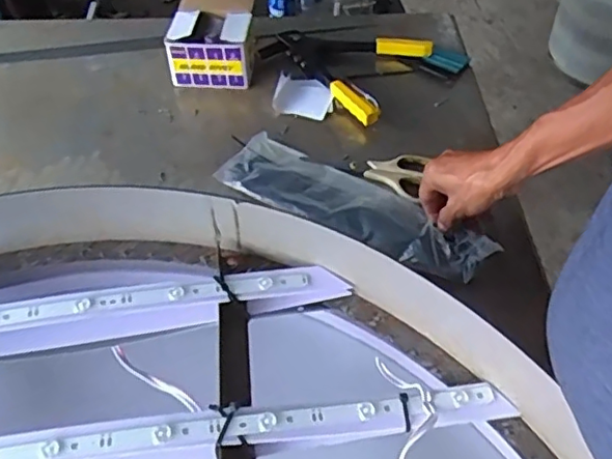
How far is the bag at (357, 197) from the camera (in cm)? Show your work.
Edges: (232, 156), (479, 266)
True size ≈ 32.2 cm
Size in pixels = √((479 − 232)² + (266 − 156)²) = 270 px
Focal length ≈ 620 px
Distance from the camera = focal length × true size ÷ size in pixels = 620 × 32.2 ÷ 270 = 73.9 cm
